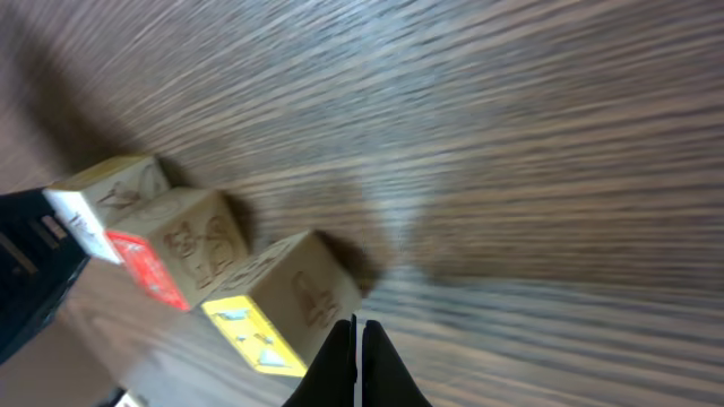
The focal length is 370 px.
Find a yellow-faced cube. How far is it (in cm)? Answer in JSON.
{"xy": [275, 306], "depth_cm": 9.4}
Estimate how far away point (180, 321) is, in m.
0.234
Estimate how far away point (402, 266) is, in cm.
10.1
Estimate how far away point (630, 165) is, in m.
0.061
